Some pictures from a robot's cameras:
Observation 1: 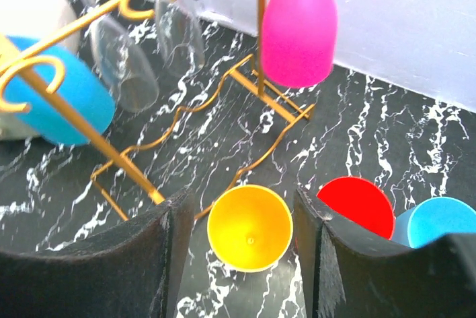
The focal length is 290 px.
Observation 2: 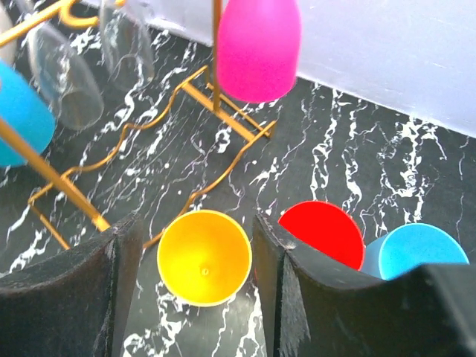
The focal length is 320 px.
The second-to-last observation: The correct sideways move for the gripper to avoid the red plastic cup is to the left.
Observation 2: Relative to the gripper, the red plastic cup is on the right.
